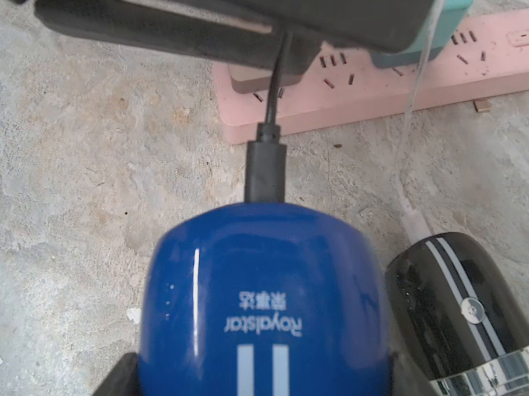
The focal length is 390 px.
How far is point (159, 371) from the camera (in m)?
0.078
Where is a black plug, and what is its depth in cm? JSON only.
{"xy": [267, 169], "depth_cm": 9.6}
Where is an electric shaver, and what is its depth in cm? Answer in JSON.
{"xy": [263, 351], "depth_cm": 7.4}
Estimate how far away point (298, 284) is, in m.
0.078
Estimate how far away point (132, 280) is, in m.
0.210
